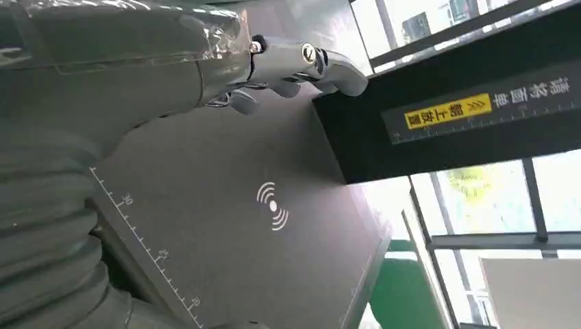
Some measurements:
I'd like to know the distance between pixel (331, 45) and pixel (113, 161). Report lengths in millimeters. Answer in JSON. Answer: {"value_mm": 378}
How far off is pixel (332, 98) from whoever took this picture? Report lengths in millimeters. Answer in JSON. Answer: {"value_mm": 338}
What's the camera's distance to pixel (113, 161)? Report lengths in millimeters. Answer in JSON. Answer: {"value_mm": 168}
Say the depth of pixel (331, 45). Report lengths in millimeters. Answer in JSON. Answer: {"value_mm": 456}
